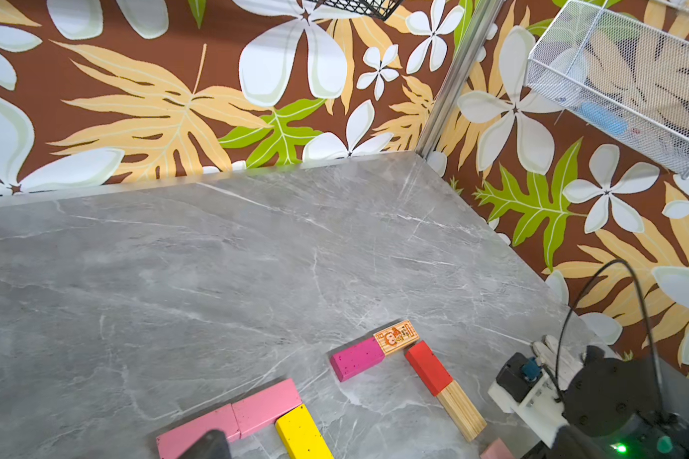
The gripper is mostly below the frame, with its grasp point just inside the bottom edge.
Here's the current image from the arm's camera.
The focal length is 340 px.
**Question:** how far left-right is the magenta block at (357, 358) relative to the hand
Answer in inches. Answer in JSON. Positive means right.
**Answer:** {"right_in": -1.4}

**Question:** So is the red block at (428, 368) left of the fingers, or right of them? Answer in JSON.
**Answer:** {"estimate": "right"}

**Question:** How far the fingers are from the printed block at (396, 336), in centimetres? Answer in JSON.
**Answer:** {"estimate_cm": 34.2}

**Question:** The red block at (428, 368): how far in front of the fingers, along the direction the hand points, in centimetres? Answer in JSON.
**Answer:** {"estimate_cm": 25.5}

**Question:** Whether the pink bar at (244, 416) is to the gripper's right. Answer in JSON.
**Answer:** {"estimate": false}

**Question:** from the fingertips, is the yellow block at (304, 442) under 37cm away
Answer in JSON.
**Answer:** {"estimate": true}

